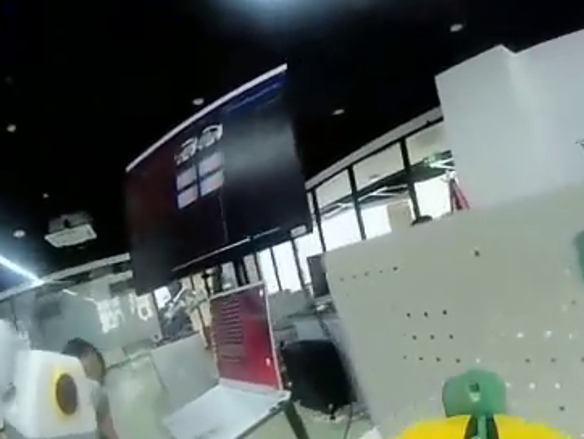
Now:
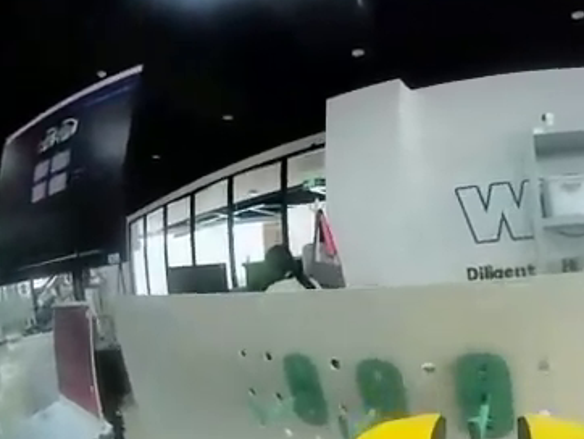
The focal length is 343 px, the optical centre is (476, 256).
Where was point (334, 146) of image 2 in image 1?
[452, 118]
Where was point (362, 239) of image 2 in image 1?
[498, 201]
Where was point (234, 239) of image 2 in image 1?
[364, 224]
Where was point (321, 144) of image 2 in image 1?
[438, 119]
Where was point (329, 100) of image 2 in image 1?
[438, 77]
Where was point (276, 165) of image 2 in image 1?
[395, 147]
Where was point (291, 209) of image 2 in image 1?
[419, 185]
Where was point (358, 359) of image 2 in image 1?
out of view
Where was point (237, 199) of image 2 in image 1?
[361, 185]
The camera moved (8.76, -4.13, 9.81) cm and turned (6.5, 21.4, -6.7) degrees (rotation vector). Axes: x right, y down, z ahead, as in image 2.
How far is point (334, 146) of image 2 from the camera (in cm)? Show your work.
In image 1: (452, 118)
Lens distortion: too large to triangulate
Depth by eye ≈ 267.2 cm
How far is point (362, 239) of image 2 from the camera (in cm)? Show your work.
In image 1: (498, 201)
Lens distortion: small
Corrected for the turn = (498, 201) rotated by (-6.5, -21.4, 6.7) degrees = (371, 234)
Disparity in x = 371 - 362 = 9 px, too small to triangulate
Depth by eye ≈ 264.7 cm
